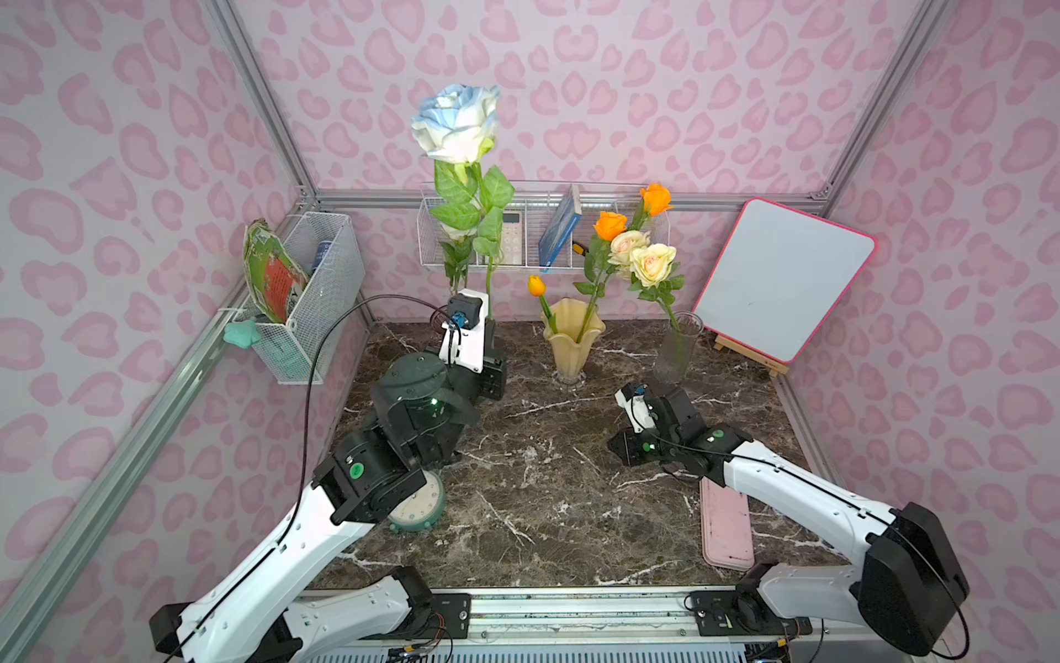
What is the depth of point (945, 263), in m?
0.721
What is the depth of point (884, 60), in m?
0.777
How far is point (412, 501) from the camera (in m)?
0.860
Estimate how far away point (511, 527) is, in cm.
85.6
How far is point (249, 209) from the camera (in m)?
0.791
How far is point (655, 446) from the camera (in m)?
0.699
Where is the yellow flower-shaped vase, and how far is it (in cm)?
(569, 352), 94.0 cm
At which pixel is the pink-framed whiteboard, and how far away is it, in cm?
(773, 283), 92.6 cm
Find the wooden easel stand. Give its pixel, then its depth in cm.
(774, 368), 108.0 cm
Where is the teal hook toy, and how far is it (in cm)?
(243, 333), 63.7 cm
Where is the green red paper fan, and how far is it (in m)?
(274, 278), 0.769 m
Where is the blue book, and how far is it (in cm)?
(557, 233), 91.2 cm
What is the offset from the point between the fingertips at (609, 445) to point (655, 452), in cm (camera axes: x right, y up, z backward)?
5.7, 1.6, 13.1
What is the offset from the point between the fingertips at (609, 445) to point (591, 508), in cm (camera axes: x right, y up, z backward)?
-3.3, -14.4, -4.4
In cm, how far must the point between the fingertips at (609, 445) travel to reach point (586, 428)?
16.7
